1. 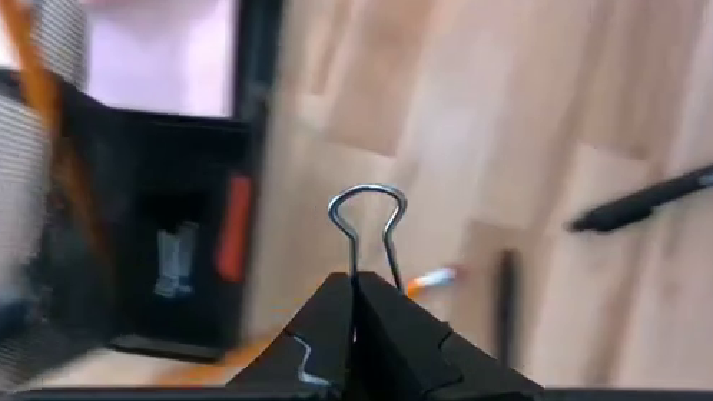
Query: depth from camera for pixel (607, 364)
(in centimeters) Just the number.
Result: 23.2
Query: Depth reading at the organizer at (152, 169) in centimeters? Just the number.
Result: 22.1
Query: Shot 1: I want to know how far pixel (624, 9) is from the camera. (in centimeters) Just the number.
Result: 24.7
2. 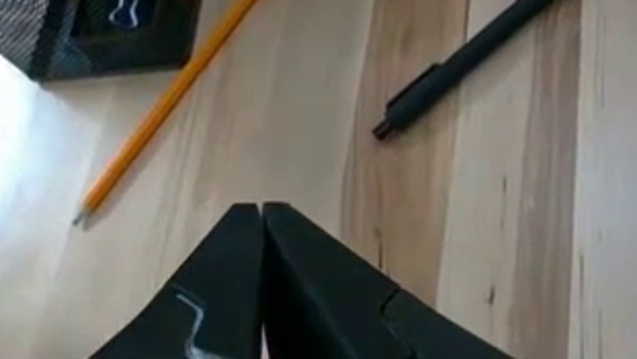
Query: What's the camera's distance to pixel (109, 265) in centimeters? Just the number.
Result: 30.4
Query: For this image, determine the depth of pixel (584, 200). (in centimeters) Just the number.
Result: 25.9
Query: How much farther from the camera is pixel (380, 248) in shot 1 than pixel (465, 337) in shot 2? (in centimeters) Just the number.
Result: 16.5
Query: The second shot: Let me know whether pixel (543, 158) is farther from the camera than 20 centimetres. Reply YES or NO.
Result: YES
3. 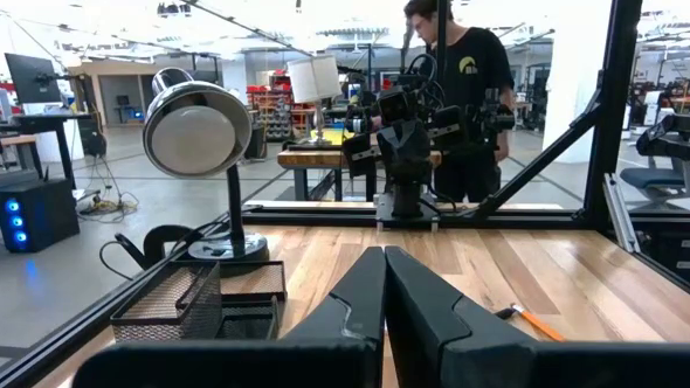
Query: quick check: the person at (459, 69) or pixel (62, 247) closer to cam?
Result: person at (459, 69)
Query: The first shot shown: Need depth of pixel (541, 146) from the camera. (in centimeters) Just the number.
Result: 24.0
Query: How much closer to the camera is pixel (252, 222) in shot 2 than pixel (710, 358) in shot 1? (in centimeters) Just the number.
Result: 13.8
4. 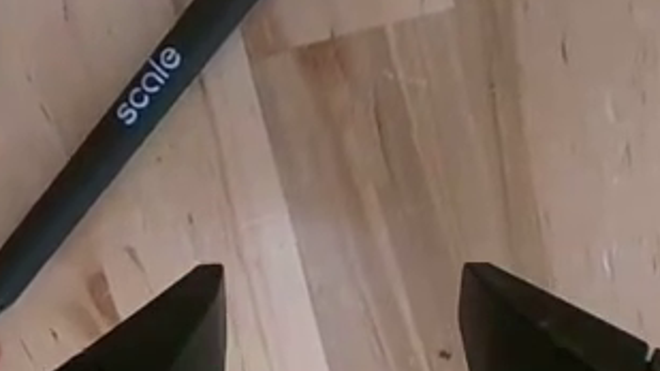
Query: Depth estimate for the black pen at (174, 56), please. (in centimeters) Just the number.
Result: 13.5
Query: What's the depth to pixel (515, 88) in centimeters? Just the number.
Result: 14.6
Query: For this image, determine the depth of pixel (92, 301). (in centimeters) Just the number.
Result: 15.5
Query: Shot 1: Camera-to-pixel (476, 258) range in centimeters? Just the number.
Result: 23.4
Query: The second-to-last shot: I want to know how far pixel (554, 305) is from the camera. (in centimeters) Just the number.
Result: 46.1
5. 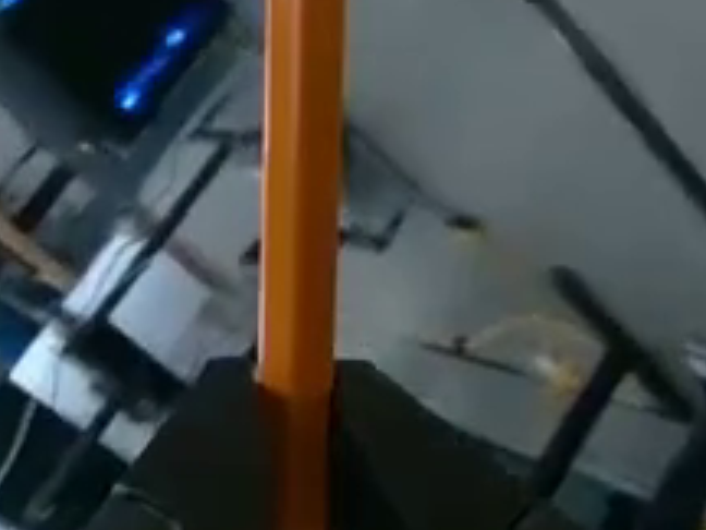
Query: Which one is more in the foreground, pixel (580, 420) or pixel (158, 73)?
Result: pixel (158, 73)
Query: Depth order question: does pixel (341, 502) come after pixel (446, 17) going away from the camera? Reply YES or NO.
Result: NO
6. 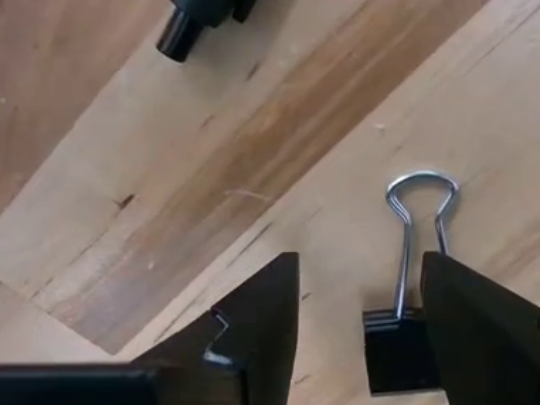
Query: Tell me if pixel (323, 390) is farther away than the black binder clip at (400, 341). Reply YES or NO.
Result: YES
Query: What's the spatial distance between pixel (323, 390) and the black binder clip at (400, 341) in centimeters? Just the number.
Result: 3.3
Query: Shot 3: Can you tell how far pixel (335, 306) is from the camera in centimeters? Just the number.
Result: 6.9
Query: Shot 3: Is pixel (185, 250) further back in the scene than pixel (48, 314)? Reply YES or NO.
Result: NO
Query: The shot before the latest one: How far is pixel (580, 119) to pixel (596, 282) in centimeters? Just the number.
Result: 80.6
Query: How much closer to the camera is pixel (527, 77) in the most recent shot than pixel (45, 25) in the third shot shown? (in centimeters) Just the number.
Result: 448.8
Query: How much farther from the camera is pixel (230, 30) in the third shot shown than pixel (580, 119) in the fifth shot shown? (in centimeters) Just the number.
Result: 257.3
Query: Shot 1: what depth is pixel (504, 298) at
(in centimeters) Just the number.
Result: 23.2
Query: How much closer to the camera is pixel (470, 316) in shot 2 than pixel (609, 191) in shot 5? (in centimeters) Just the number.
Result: 222.4
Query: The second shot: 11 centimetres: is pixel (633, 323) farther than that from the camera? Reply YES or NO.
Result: YES
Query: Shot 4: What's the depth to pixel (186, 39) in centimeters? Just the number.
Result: 13.5
